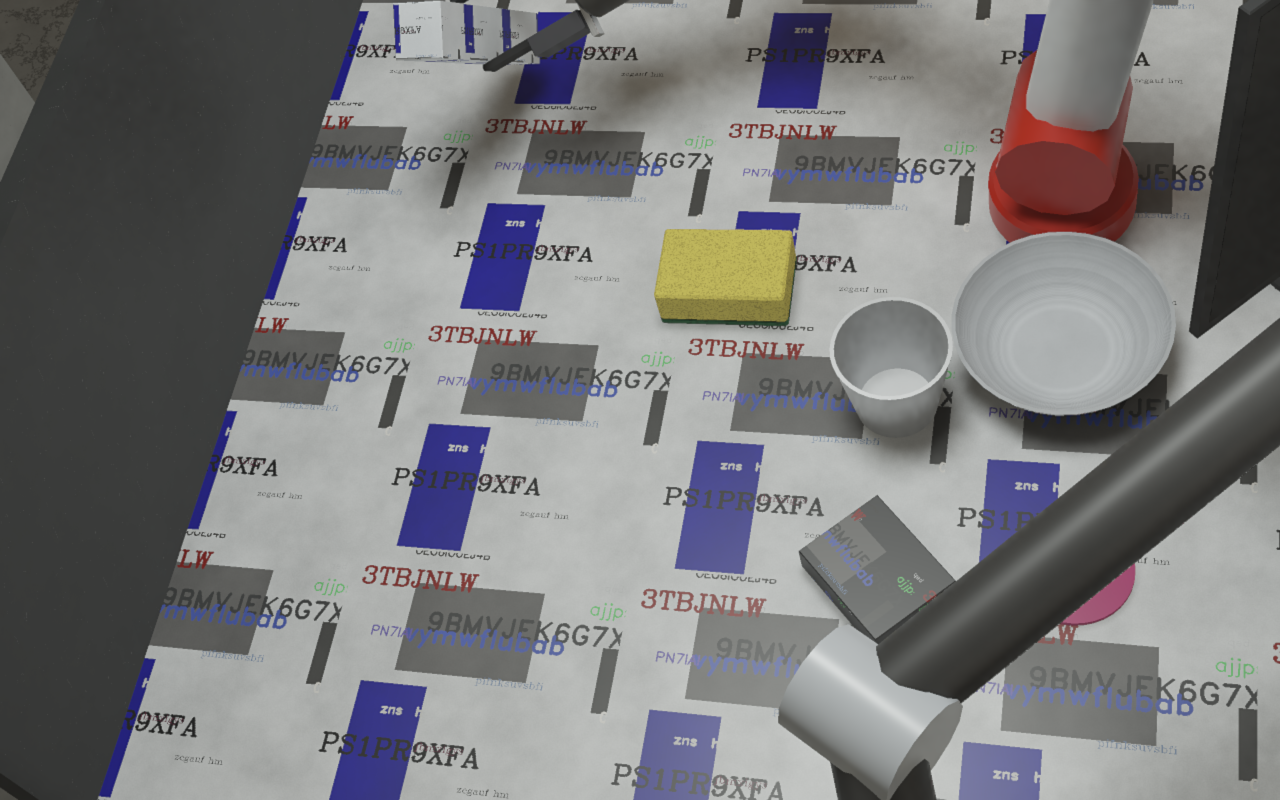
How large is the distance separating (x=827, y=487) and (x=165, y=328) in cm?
52.0

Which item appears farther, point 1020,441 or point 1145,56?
point 1145,56

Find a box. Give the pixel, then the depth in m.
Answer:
(460, 32), 1.373 m

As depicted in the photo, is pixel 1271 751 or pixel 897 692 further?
pixel 1271 751

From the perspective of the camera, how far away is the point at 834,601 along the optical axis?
126.3 cm

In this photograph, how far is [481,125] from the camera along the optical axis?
1.57 metres

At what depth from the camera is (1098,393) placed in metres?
1.31

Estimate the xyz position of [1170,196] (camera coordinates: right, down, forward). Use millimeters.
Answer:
(422, -162, 1399)

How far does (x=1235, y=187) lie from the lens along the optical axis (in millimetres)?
1048

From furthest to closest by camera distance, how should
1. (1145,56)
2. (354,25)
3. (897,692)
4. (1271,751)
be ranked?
(354,25), (1145,56), (1271,751), (897,692)

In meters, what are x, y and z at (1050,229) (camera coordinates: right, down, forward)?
(0.317, -0.132, 1.361)

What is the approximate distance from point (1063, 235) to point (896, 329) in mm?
152

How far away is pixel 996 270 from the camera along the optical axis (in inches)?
53.33

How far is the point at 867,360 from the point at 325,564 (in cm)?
44.6

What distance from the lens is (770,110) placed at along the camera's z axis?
1.52 meters

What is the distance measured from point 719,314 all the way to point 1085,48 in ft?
1.16

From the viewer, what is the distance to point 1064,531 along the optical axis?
0.94 metres

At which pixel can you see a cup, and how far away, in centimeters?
[892, 363], 135.3 centimeters

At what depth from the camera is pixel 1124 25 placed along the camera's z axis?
1.19 metres
